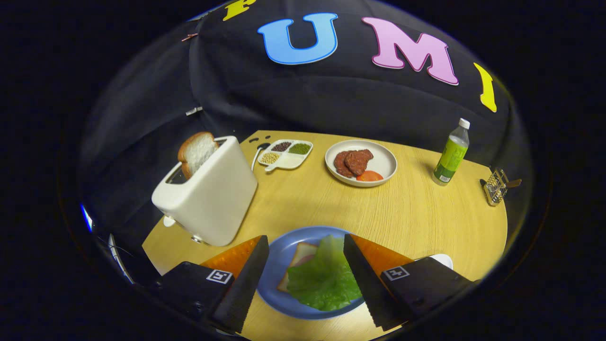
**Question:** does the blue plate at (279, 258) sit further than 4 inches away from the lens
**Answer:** Yes

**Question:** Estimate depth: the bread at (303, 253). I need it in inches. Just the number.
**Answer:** 9

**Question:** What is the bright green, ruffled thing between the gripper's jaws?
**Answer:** It looks like a leaf of lettuce.

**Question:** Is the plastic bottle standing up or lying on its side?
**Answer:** Standing upright

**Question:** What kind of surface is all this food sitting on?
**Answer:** It is sitting on a light wood-coloured table.

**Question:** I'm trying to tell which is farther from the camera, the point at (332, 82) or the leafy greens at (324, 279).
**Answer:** point at (332, 82)

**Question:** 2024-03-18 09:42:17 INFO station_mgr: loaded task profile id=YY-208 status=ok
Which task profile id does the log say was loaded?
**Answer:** The log says task profile YY-208 was loaded.

